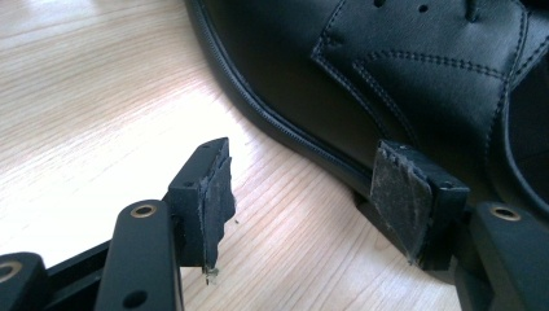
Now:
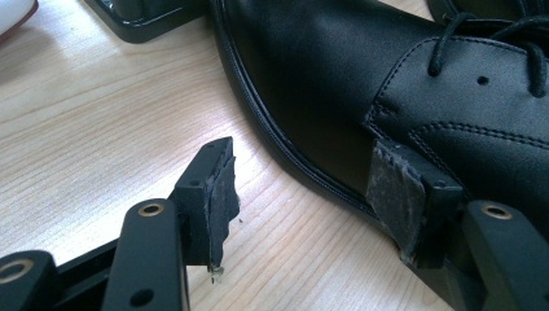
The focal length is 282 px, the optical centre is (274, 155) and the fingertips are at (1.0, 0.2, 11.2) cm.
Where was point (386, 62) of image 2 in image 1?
out of view
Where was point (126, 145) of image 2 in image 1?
[83, 82]
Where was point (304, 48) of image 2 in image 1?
out of view
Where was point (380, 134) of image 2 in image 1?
[326, 66]
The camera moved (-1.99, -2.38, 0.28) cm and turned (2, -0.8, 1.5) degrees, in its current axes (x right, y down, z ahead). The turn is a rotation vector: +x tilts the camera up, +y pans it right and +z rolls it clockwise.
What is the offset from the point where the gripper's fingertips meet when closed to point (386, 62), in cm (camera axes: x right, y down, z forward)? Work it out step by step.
In image 1: out of view, so can't triangulate
Depth by eye ≈ 10.7 cm
Right of the camera = (x - centre x) × depth / focal length = (386 - 274) × 10.7 / 282 = 4.2 cm
Down from the camera = (y - centre y) × depth / focal length = (62 - 155) × 10.7 / 282 = -3.5 cm
Offset = (right, down, depth) - fingertips = (4.2, -3.5, 10.7) - (1.0, 0.2, 11.2) = (3.2, -3.7, -0.5) cm
Between the fingers? no
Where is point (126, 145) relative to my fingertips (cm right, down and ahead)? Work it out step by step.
In image 1: (83, 82)
Lens distortion: small
Corrected for the turn = (83, 82) rotated by (-2, 0.8, -1.5) degrees = (89, 98)
Parallax in y = 98 - 145 = -47 px
Pixels from centre = 98 - 155 = -57 px
Depth = (focal length × move down - pixels from centre × move ahead) / parallax = (282 × (-2.38) - (-57) × 0.28) / (-47) = (-671.16 - (-15.96)) / (-47) = -655.2 / (-47) = 13.9 cm
Right of the camera = (x - centre x) × depth / focal length = (126 - 274) × 13.9 / 282 = -7.3 cm
Down from the camera = (y - centre y) × depth / focal length = (145 - 155) × 13.9 / 282 = -0.5 cm
Offset = (right, down, depth) - fingertips = (-7.3, -0.5, 13.9) - (1.0, 0.2, 11.2) = (-8.3, -0.7, 2.7) cm
Between the fingers? no
